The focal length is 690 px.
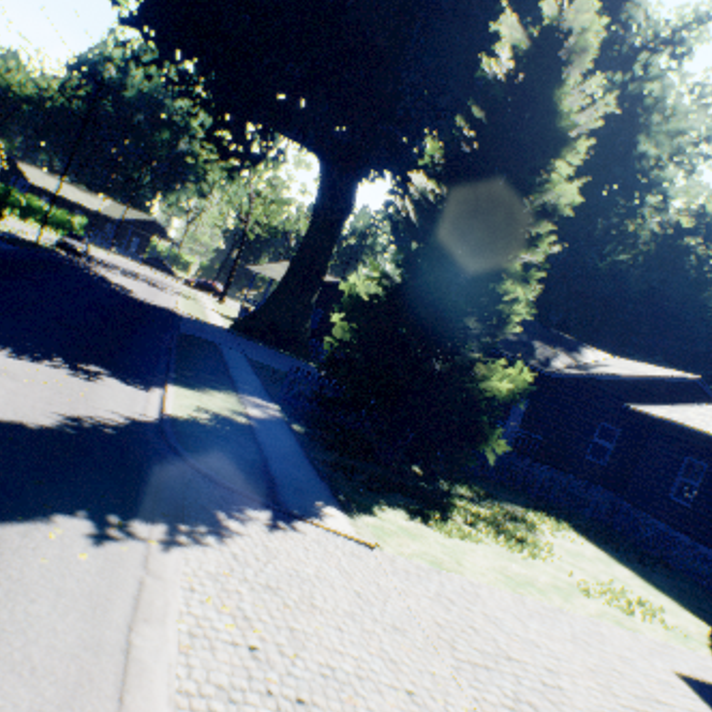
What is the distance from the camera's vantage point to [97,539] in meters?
7.31

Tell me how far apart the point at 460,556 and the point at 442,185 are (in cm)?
1040

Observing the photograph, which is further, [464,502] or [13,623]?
[464,502]

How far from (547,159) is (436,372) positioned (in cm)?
639

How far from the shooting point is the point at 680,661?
39.1 ft

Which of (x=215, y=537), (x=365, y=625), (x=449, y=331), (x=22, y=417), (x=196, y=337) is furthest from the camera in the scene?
(x=196, y=337)

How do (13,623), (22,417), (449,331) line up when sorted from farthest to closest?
(449,331), (22,417), (13,623)

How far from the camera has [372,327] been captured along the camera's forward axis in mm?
18178

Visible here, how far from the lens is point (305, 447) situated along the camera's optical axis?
16.3m

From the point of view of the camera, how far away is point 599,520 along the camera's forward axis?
25.8 meters

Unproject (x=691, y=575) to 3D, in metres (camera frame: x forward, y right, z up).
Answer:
(21.91, 10.73, -7.02)

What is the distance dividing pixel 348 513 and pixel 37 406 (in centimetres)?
546

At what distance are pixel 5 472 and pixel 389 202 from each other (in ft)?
155

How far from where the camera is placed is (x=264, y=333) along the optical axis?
4614 centimetres

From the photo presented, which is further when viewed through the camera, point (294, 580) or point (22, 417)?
point (22, 417)

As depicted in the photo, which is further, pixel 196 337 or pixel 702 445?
pixel 196 337

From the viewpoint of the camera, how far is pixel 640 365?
30.0 m

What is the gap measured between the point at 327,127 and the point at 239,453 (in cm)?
3087

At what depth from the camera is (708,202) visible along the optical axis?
54025mm

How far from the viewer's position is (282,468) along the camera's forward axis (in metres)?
13.3

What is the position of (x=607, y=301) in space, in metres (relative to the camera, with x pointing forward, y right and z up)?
(48.92, 18.05, 3.93)

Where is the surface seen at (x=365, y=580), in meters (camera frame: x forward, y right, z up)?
(9.42, 0.13, -3.06)

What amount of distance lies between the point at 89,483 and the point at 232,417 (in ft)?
24.7
